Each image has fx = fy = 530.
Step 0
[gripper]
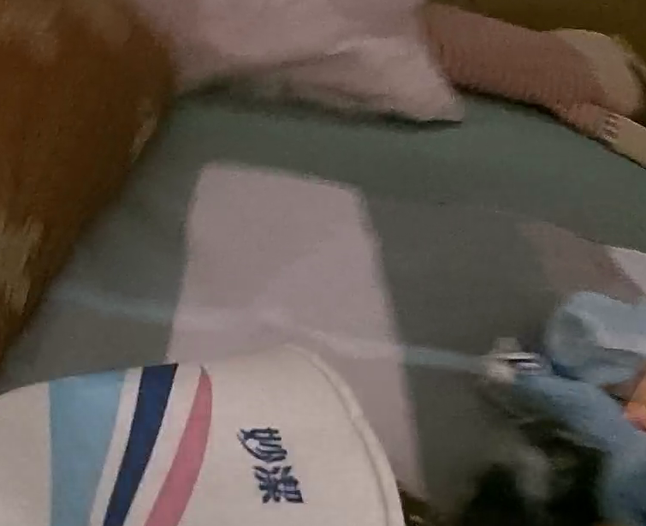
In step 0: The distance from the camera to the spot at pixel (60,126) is 10.0 inches.
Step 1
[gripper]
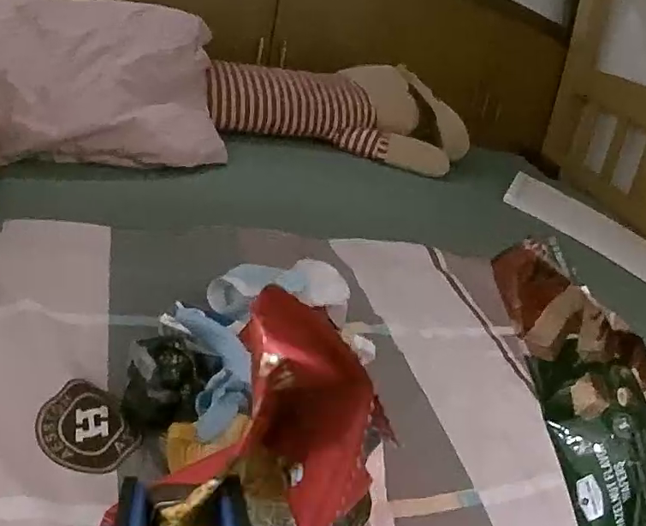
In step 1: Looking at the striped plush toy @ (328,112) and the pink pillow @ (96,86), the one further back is the striped plush toy.
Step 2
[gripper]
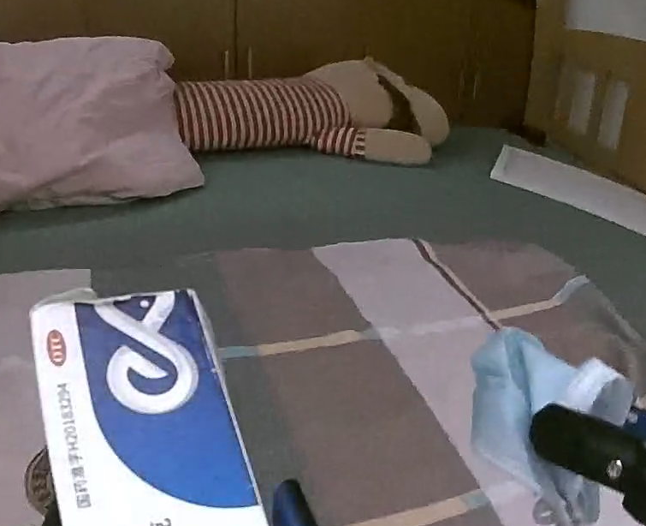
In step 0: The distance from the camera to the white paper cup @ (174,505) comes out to 3.3 inches.
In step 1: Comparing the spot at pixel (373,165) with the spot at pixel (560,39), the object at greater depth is the spot at pixel (560,39).
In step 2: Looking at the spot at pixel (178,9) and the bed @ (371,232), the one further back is the spot at pixel (178,9).
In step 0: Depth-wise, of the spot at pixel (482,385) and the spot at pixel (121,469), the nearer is the spot at pixel (121,469).
